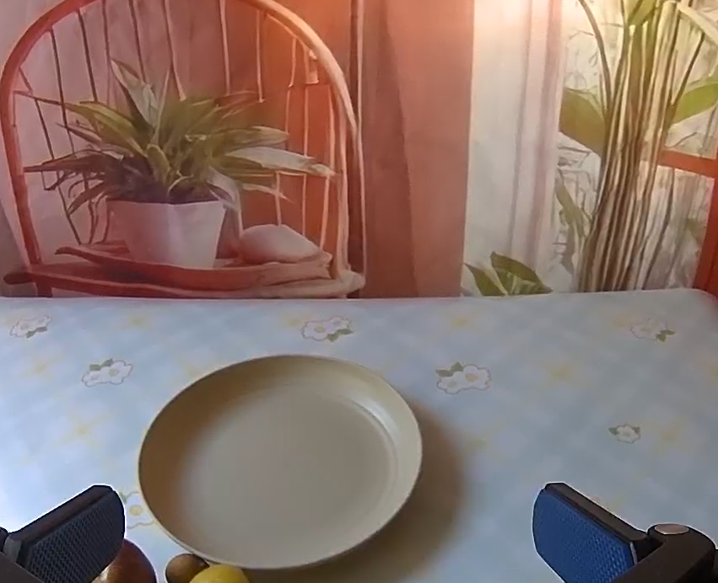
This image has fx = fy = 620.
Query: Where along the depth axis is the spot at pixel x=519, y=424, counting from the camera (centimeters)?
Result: 46.1 cm
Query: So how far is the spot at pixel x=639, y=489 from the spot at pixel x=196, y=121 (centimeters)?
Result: 52.2 cm
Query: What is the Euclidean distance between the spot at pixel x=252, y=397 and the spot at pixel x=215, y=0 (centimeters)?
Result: 36.6 cm
